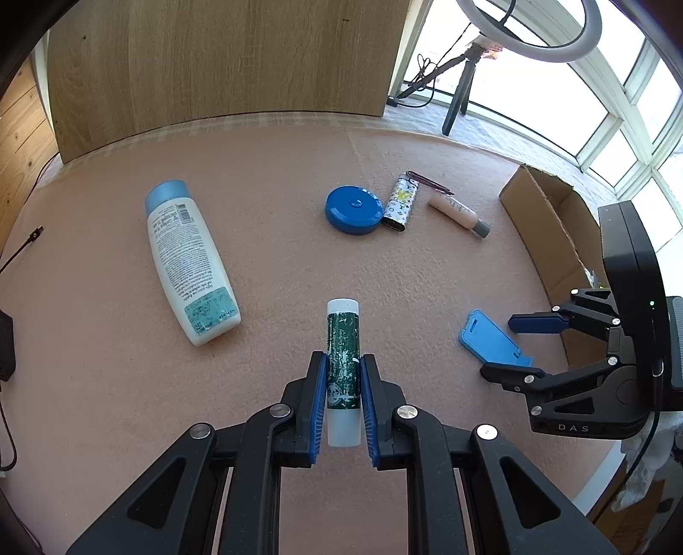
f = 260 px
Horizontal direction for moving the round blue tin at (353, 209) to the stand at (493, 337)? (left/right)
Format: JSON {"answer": "right"}
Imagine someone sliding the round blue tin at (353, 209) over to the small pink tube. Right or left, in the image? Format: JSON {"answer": "right"}
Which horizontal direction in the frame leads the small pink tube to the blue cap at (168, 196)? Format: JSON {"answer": "left"}
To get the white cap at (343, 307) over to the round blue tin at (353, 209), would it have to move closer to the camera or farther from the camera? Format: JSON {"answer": "farther"}
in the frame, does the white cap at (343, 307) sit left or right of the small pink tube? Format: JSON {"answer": "left"}
